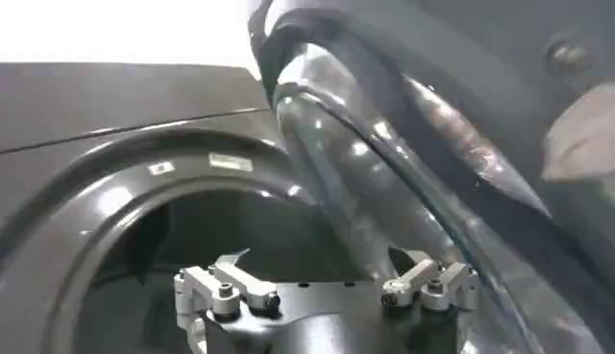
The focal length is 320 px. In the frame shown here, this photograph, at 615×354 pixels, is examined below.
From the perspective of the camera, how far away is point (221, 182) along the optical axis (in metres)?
0.499

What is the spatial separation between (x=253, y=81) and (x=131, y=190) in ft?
1.447

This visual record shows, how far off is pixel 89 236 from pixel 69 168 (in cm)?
8.4

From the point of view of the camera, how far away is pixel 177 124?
0.515m

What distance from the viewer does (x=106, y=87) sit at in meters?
0.466

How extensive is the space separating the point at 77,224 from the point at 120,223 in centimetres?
4.4

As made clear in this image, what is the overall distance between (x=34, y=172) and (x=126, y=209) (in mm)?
98

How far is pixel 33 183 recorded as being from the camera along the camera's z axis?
33.2cm

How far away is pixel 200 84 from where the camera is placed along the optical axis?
61.5 cm

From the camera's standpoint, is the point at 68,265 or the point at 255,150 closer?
the point at 68,265

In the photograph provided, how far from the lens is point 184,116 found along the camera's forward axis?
21.14 inches

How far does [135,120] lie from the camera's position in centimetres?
46.4

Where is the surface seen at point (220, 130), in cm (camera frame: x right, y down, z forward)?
(-15.9, -9.2, 57.6)

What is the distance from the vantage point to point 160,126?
48.9 cm

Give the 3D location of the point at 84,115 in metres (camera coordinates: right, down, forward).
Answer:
(-0.296, -0.086, 0.415)

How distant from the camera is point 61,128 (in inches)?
15.20

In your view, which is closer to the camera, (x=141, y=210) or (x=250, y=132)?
(x=141, y=210)

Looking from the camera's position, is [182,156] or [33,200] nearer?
[33,200]

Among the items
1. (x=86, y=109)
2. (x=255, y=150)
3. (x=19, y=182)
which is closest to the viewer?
(x=19, y=182)

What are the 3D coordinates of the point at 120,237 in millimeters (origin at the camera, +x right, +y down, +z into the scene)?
(-224, 67, 376)

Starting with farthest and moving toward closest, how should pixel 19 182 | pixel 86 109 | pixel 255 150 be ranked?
pixel 255 150
pixel 86 109
pixel 19 182

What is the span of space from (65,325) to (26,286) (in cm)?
5.2

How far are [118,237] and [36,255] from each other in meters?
0.077
